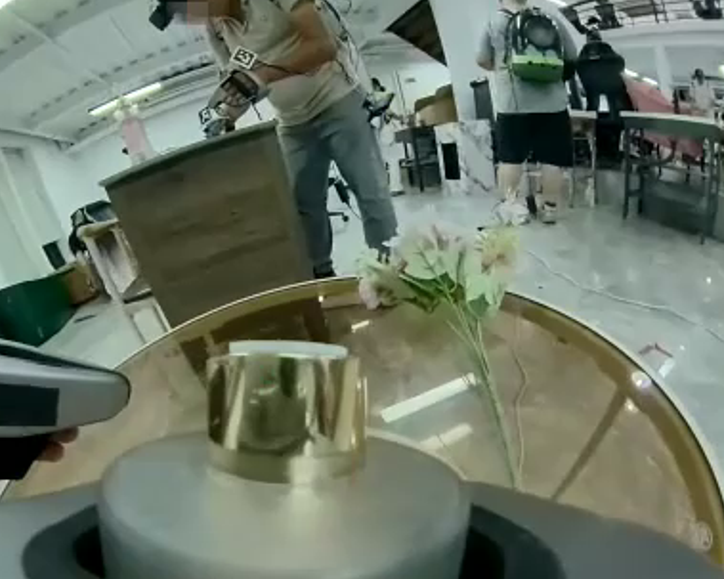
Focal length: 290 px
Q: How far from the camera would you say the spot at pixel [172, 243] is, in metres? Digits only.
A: 0.656
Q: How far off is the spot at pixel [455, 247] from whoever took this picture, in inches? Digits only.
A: 11.9
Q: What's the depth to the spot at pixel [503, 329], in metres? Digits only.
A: 0.309
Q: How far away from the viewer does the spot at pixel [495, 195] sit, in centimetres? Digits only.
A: 299.0
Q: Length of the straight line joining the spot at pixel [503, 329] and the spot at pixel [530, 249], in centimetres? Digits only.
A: 155.5
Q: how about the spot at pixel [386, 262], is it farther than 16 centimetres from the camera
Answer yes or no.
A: Yes
